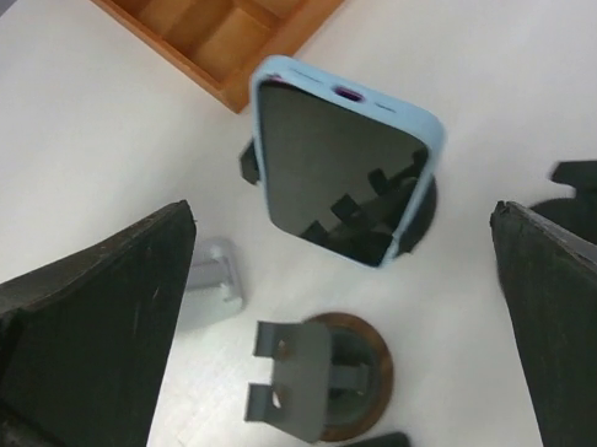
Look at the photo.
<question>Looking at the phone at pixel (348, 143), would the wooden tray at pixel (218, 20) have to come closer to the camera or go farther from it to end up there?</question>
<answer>Closer.</answer>
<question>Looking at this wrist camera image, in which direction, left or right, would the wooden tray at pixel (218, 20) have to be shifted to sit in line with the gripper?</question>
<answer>Right.</answer>
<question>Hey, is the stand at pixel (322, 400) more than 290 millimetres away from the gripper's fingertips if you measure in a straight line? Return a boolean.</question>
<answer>False</answer>
